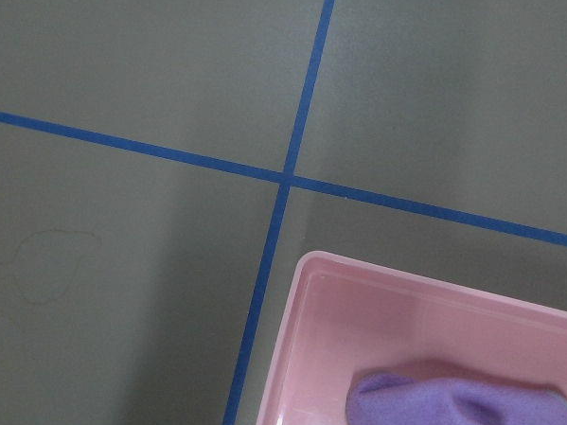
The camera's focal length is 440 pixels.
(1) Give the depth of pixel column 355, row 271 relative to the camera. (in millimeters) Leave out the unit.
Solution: 335
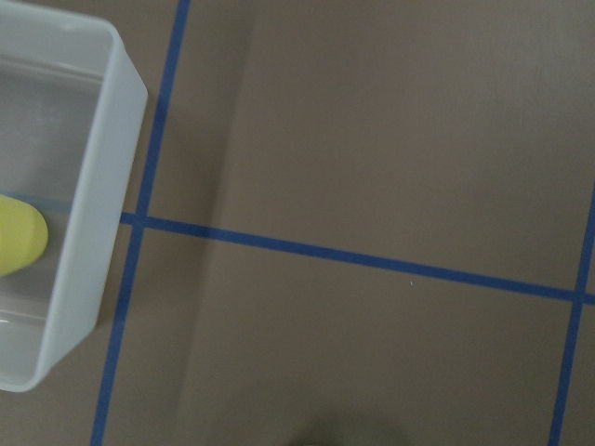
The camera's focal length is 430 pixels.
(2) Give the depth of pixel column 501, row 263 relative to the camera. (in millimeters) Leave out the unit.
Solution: 391
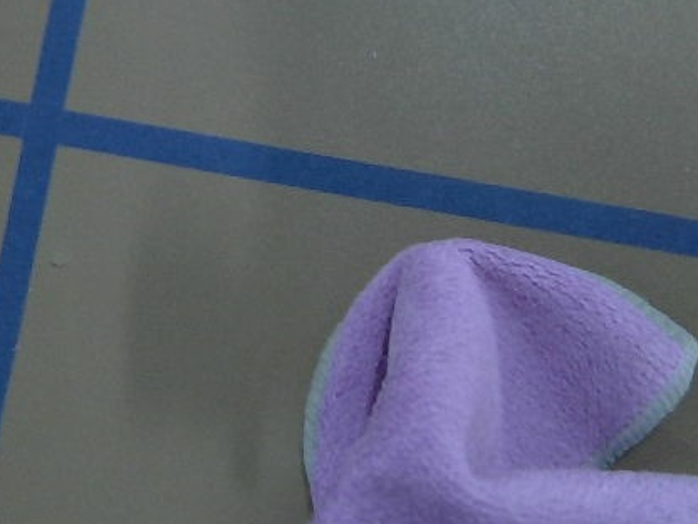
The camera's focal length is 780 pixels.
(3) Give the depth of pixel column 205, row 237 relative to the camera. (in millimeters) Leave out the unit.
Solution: 217
